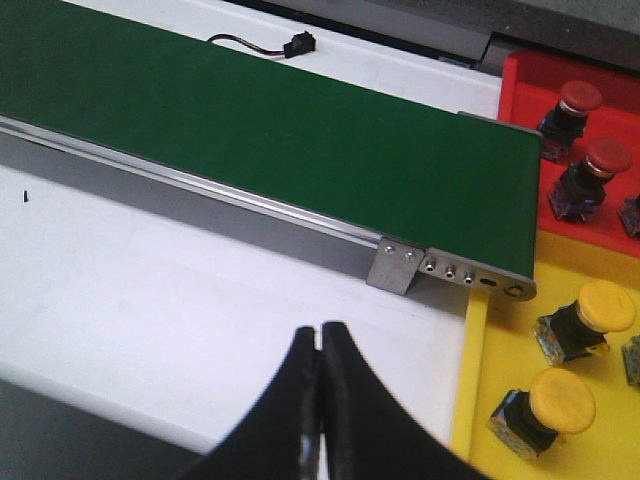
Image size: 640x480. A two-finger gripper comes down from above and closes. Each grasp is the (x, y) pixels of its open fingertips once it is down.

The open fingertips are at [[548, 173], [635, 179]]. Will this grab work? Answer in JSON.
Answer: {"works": true}

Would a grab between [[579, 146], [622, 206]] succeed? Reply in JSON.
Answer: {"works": true}

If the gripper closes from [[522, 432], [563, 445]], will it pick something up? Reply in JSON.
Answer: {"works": false, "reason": "too_narrow"}

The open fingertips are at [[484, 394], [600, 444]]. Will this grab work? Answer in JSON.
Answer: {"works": true}

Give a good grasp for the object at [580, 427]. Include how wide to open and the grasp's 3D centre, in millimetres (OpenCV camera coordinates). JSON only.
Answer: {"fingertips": [[512, 369], [575, 458]], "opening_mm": 60, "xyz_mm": [143, 117, 316]}

